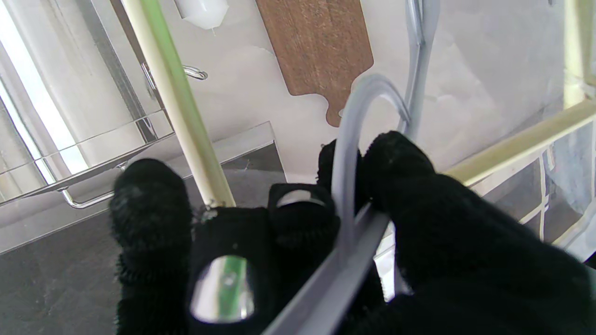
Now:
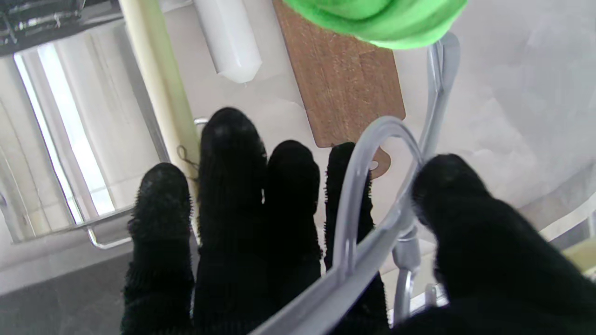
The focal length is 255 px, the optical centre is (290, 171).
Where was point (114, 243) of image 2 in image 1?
[92, 201]
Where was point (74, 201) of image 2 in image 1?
[43, 160]
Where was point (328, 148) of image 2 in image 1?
[301, 95]
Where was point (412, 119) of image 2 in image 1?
[381, 66]
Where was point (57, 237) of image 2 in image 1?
[29, 199]
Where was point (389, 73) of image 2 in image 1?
[356, 19]
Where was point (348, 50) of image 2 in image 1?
out of view
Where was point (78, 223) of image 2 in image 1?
[50, 183]
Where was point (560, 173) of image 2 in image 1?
[515, 116]
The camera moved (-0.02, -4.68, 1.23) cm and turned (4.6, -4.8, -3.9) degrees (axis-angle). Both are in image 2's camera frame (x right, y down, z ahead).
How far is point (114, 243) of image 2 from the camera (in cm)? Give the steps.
Match in image 1: (92, 201)
Lens distortion: small
Corrected for the turn = (92, 201) rotated by (-4.6, 4.8, 3.9) degrees = (120, 207)
Shift in y = 207 - 243 = -36 px
Pixels from centre = 207 - 171 = 36 px
Depth = (focal length * move down - pixels from centre * move ahead) / shift = (255 * (-4.68) - 36 * 1.23) / (-36) = (-1193.4 - 44.28) / (-36) = -1237.68 / (-36) = 34.4 cm
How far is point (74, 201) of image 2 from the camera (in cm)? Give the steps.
Match in image 1: (43, 160)
Lens distortion: small
Corrected for the turn = (43, 160) rotated by (-4.6, 4.8, 3.9) degrees = (82, 166)
Shift in y = 166 - 201 = -35 px
Pixels from centre = 166 - 171 = -5 px
Depth = (focal length * move down - pixels from centre * move ahead) / shift = (255 * (-4.68) - (-5) * 1.23) / (-35) = (-1193.4 - (-6.15)) / (-35) = -1187.25 / (-35) = 33.9 cm
